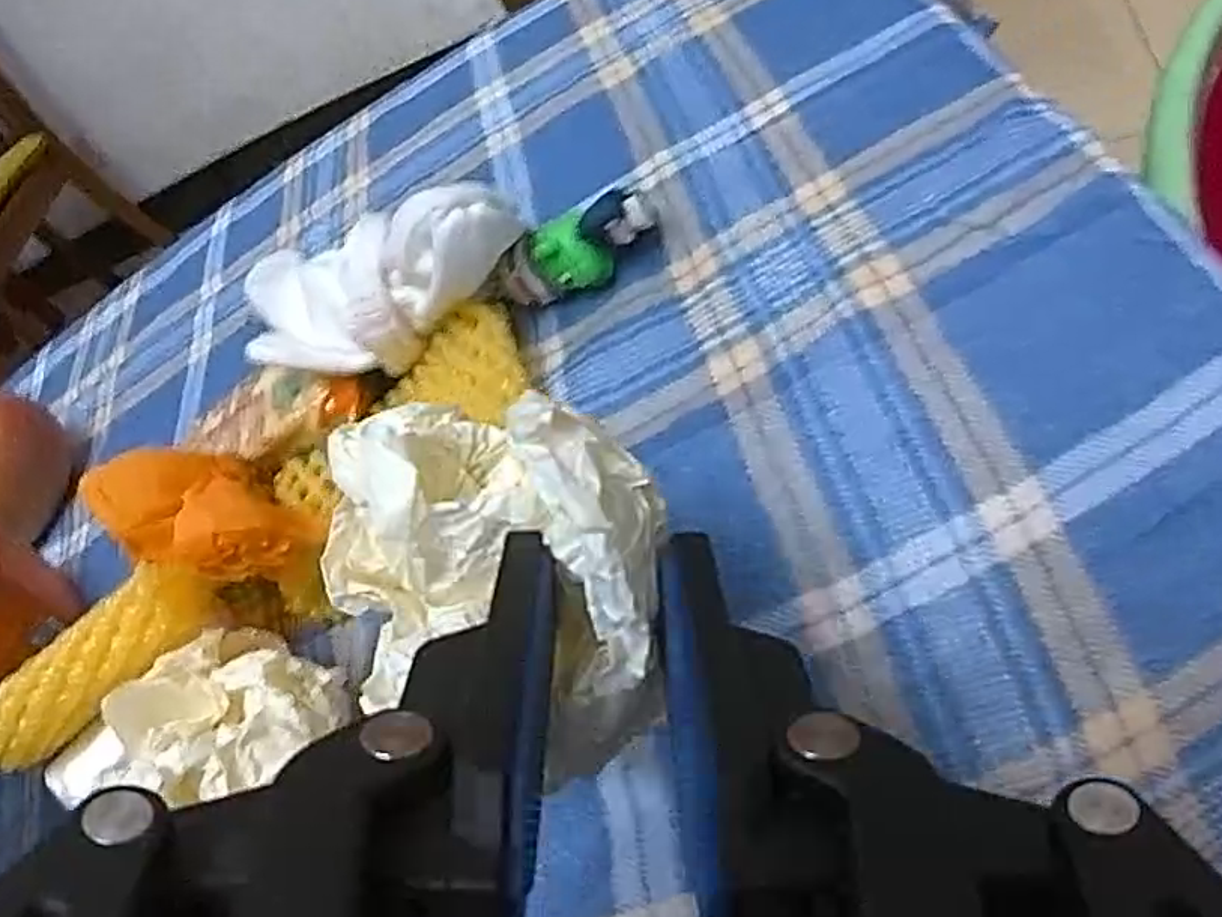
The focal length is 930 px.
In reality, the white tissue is 4 centimetres wide.
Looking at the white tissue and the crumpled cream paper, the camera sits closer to the crumpled cream paper.
